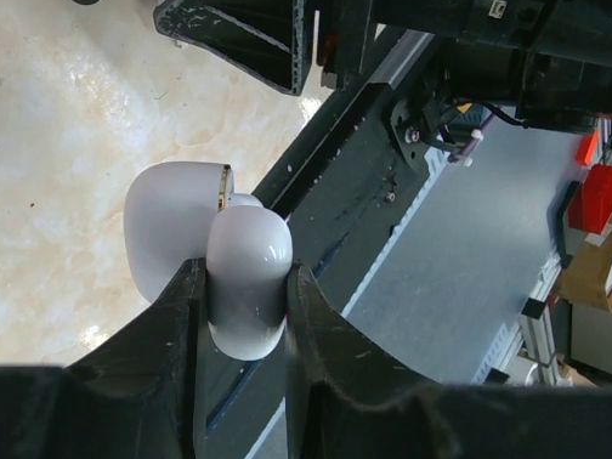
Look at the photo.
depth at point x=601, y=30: 18.0cm
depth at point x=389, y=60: 42.1cm
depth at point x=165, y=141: 27.7cm
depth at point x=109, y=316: 28.0cm
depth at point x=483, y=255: 64.7cm
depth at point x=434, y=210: 52.5cm
